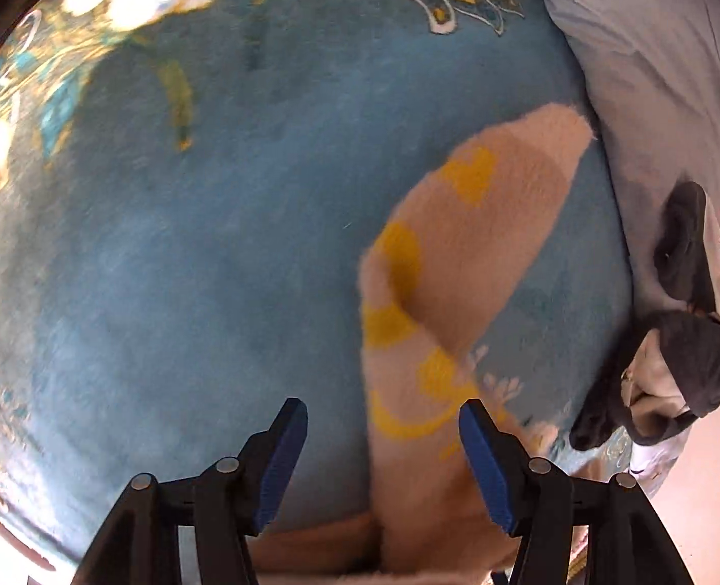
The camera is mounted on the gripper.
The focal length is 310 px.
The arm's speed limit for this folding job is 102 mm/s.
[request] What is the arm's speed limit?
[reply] The arm's speed limit is 102 mm/s.
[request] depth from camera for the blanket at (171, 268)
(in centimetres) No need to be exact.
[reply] 12
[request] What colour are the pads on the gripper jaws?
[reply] Dark blue
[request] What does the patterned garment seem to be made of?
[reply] It seems to be made of a soft, fuzzy knit fabric.
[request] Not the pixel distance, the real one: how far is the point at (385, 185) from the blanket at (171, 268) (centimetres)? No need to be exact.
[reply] 11
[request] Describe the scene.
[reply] A beige knit garment with yellow shapes lies on a blue surface with floral decoration. Grey fabric and some dark, crumpled cloth items are on the right. Two black gripper jaws with blue pads reach in from the bottom.
